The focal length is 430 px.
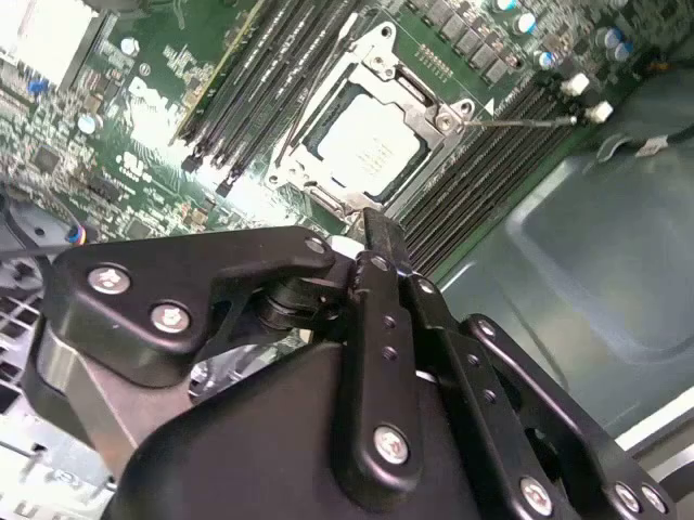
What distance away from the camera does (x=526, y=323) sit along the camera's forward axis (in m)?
0.198

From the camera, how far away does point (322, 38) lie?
8.20 inches

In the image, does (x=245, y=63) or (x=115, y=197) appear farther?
(x=115, y=197)

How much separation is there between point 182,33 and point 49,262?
15.3cm

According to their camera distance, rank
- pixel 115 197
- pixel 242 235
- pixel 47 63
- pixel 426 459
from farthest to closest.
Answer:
pixel 115 197 → pixel 47 63 → pixel 242 235 → pixel 426 459

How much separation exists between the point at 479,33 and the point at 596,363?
0.529ft

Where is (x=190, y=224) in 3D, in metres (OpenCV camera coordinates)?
(-0.091, -0.019, 0.252)

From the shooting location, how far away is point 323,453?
0.212 ft

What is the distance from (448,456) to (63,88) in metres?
0.245

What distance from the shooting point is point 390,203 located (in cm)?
24.5

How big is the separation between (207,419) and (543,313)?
172mm

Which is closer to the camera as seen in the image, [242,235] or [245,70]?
[242,235]

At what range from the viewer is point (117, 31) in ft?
0.672

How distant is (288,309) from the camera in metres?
0.109

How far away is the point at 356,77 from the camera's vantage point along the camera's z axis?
21.3 cm

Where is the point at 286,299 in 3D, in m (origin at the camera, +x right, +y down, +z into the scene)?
(-0.015, 0.010, 0.108)

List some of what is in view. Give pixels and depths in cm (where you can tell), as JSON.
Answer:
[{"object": "cpu", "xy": [368, 146], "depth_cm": 22.7}, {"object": "thin wire lever", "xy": [531, 124]}]

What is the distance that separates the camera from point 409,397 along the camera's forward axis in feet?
0.243
